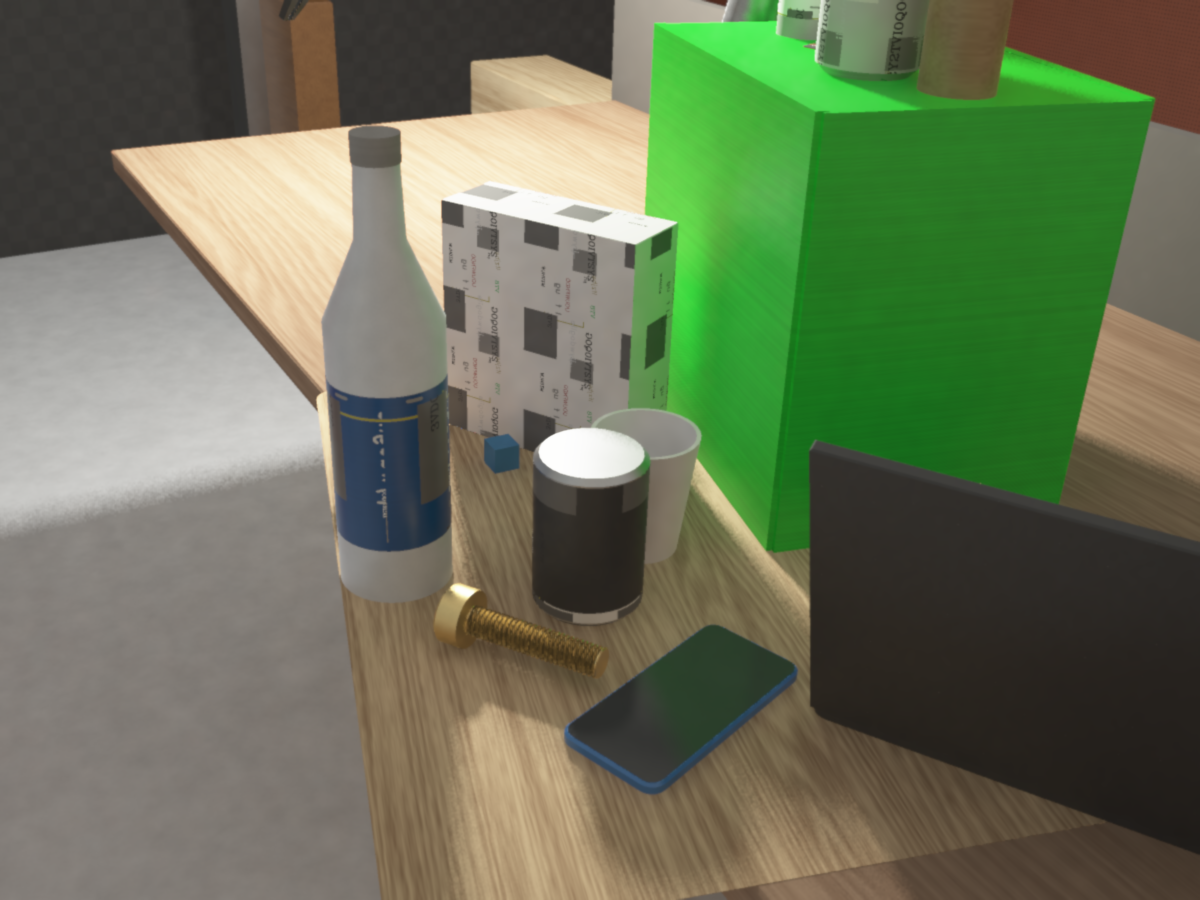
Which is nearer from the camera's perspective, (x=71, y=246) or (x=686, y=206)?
(x=686, y=206)

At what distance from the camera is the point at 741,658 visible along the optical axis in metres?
0.775

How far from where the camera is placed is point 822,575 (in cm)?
65.1

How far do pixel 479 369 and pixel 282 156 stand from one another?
901 mm

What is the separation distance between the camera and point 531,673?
768mm

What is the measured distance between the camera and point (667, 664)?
0.767 m

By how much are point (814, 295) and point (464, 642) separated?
1.027 ft

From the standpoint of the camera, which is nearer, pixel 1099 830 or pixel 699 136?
pixel 1099 830

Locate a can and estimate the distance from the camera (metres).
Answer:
(589, 525), 0.772 metres

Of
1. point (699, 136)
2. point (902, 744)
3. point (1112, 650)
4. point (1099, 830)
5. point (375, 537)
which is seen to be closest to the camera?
point (1112, 650)

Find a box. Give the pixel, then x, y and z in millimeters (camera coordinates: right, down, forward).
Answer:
[553, 311], at (-35, -105, 951)

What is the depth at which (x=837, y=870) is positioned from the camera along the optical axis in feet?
2.089

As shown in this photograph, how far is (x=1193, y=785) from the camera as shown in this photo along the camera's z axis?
620 mm

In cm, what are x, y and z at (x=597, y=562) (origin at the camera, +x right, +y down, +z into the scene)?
(-0.2, 7.0, 78.5)

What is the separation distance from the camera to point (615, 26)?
2094 millimetres

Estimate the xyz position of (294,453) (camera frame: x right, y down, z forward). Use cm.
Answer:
(-65.3, 0.7, 268.7)

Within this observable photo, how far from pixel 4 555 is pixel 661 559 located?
1.827 meters

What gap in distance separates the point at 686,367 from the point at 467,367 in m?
0.178

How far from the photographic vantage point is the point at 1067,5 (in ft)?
10.656
